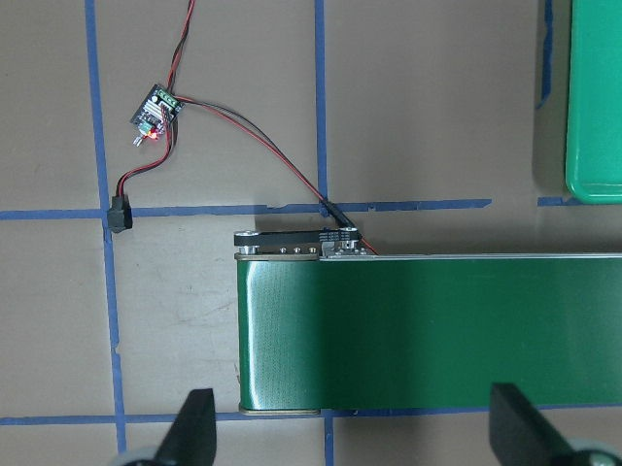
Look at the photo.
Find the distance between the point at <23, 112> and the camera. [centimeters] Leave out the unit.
48
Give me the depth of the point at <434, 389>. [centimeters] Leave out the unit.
44
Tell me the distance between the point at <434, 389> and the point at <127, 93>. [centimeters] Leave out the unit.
44
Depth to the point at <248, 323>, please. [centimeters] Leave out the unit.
44
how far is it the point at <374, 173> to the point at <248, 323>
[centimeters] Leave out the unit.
21
